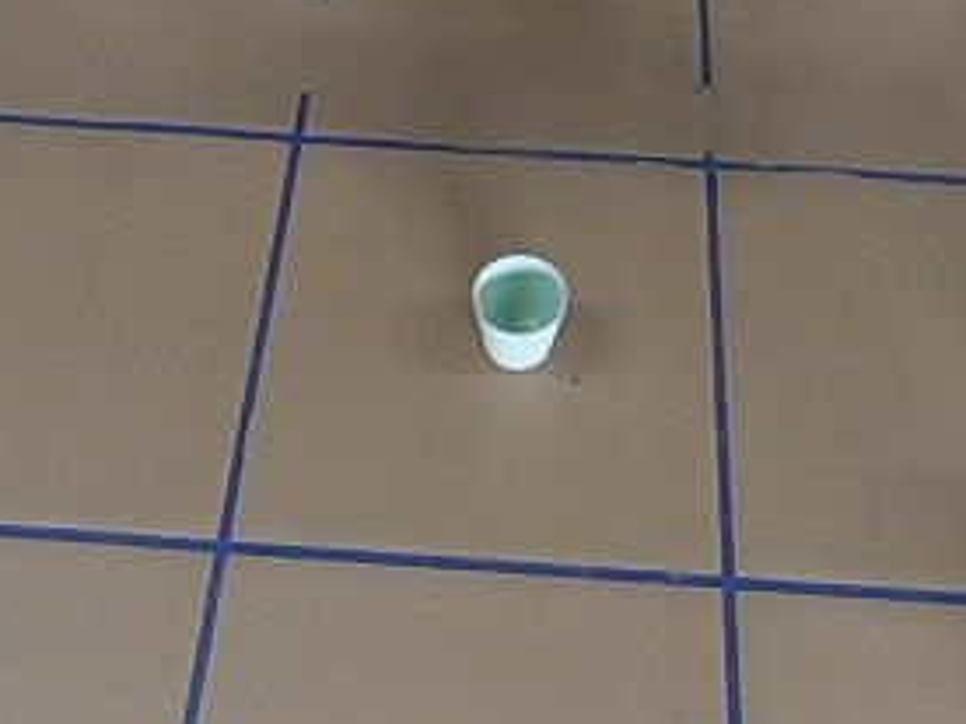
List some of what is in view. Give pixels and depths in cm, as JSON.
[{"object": "green plastic cup", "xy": [519, 299], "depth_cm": 112.2}]
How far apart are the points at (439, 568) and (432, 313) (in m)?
0.228
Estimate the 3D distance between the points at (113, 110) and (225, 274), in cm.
22.8
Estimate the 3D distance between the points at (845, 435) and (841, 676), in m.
0.198
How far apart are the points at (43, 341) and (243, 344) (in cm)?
17.4
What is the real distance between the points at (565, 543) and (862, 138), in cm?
50.7
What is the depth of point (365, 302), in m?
1.147
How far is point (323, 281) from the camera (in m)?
1.161
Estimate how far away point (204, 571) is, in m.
1.009
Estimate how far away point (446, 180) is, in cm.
122.4
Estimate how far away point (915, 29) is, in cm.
133.6
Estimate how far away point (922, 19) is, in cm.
134.5
